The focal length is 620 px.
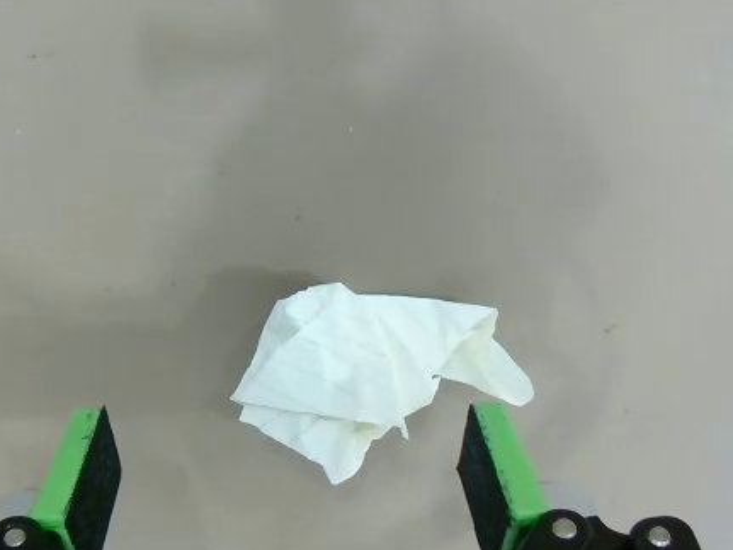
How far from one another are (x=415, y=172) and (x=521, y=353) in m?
0.069

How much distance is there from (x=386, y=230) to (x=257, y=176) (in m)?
0.039

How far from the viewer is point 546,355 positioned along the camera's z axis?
19.7 centimetres

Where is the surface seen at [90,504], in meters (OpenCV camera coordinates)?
(-0.052, 0.045, 0.106)

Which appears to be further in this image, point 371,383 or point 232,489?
point 232,489

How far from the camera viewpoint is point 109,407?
183 millimetres

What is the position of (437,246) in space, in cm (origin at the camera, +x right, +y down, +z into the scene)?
(2.1, -0.8, 17.9)

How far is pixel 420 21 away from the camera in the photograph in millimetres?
156

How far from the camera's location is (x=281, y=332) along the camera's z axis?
0.156 metres

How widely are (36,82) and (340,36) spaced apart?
0.278 feet

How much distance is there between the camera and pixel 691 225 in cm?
18.9

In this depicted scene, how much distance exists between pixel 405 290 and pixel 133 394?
0.297 feet

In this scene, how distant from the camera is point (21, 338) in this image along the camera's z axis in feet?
0.563

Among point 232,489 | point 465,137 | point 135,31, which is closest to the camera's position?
point 135,31

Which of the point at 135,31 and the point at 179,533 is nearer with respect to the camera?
the point at 135,31

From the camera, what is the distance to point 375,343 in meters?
0.162

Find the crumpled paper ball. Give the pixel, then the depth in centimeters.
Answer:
(375, 370), 15.9 centimeters

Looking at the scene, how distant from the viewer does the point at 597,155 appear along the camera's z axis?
176mm
